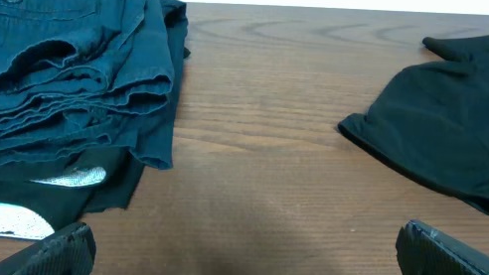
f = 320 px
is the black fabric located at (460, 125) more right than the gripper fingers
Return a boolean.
true
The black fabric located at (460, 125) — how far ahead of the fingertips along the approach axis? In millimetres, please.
226
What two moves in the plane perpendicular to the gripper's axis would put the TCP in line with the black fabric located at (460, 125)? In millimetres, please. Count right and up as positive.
219, -74
